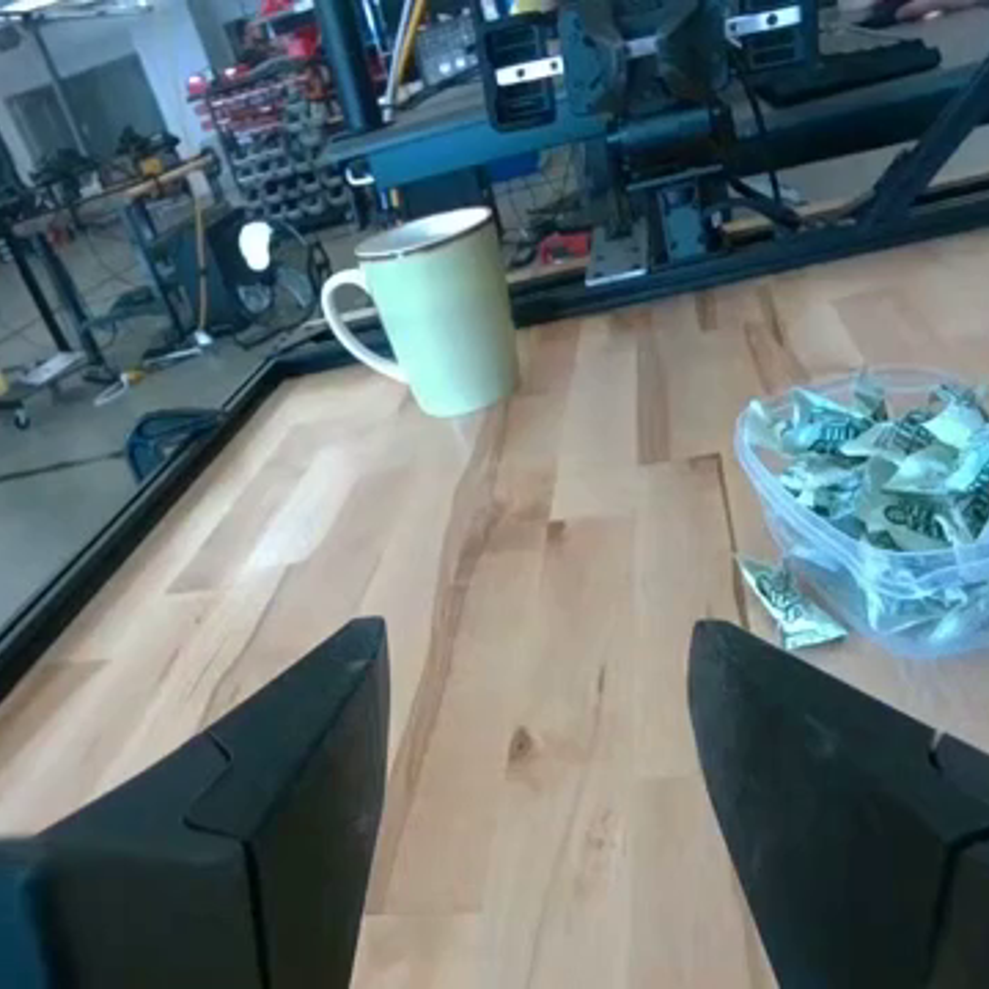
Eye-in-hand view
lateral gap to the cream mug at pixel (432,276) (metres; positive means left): 0.027
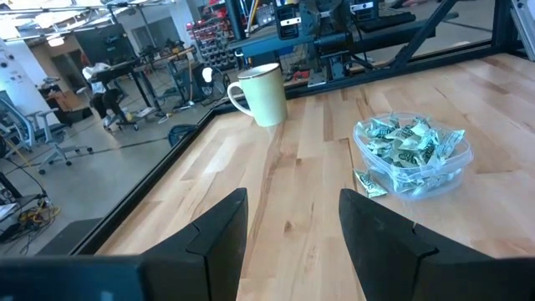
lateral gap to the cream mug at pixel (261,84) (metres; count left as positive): 0.026
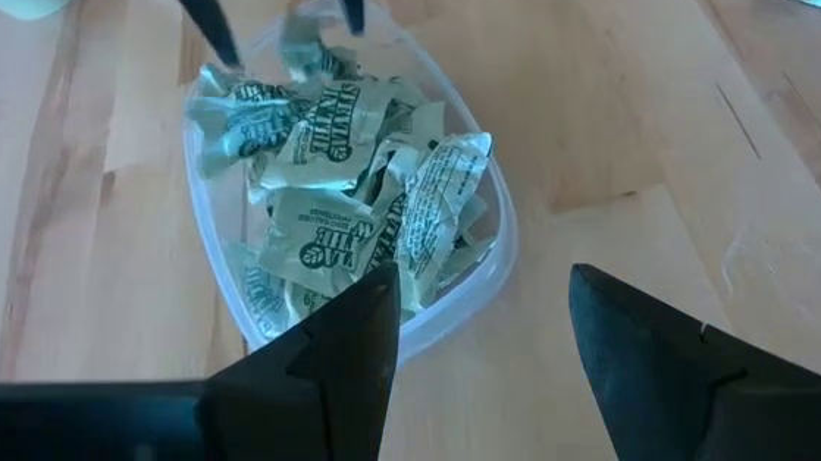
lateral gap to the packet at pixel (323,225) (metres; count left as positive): 0.049
